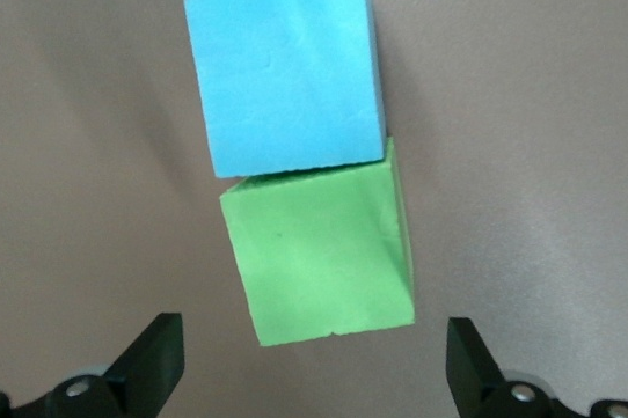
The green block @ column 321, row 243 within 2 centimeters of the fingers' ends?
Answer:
nope
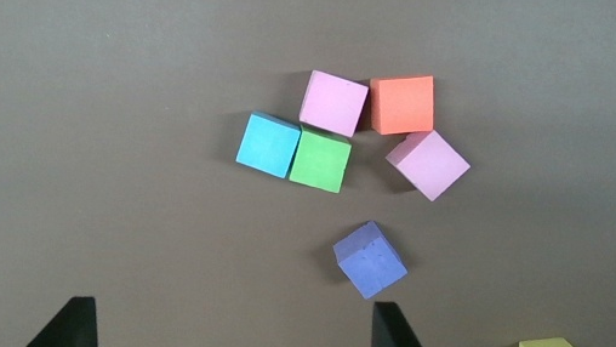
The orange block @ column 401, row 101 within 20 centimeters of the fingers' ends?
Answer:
nope
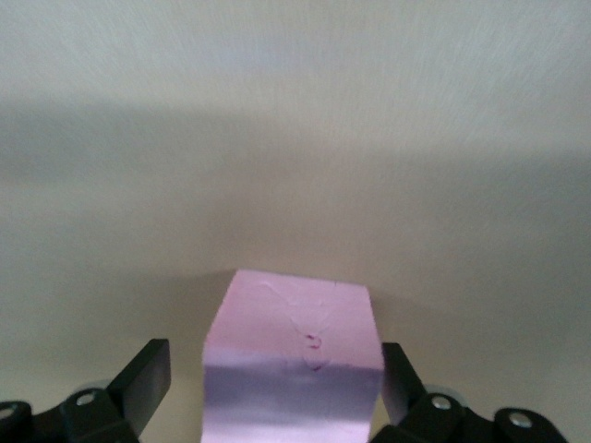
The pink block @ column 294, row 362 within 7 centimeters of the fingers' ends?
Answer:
yep
